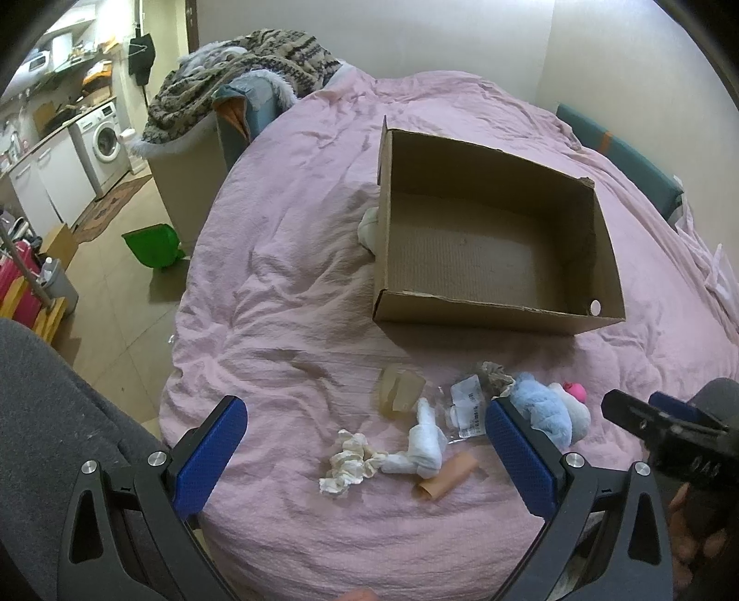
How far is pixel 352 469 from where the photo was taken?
0.178 m

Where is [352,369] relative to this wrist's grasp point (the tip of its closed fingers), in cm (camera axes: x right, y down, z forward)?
(-1.2, 1.5, 12.5)

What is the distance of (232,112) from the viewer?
0.380 metres

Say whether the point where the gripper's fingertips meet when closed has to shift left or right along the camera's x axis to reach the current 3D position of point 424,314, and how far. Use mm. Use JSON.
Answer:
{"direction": "right", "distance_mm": 54}

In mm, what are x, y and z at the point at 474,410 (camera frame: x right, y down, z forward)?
(98, 87, 235)

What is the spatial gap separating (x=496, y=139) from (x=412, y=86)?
612 millimetres

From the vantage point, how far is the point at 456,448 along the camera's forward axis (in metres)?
0.223

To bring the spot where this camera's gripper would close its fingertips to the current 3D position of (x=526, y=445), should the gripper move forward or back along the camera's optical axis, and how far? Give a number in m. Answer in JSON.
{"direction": "back", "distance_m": 0.057}

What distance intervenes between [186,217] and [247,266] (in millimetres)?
703

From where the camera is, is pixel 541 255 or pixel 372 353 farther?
pixel 541 255

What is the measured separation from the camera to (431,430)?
206 mm

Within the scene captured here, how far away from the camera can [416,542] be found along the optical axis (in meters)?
0.165

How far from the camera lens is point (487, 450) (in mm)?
220

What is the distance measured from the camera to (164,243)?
86.0 centimetres

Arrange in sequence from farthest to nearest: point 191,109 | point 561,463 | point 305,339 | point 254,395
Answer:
point 191,109, point 305,339, point 254,395, point 561,463

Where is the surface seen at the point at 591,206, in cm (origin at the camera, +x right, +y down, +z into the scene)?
(29.9, -14.3, 26.8)

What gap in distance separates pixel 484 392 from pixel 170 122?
912mm

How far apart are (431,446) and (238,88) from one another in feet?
1.972

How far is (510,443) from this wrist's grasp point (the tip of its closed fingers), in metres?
0.070

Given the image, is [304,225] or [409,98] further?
[409,98]

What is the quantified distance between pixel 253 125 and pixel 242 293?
360 millimetres

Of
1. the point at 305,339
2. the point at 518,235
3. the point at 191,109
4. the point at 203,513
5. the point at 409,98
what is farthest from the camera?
the point at 409,98

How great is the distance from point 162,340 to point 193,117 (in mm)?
724

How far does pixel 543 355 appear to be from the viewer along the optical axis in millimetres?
283

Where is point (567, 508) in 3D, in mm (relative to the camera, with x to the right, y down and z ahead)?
(49, 47, 43)

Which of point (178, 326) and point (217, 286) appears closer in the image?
point (178, 326)

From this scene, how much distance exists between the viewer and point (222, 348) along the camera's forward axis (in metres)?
0.287
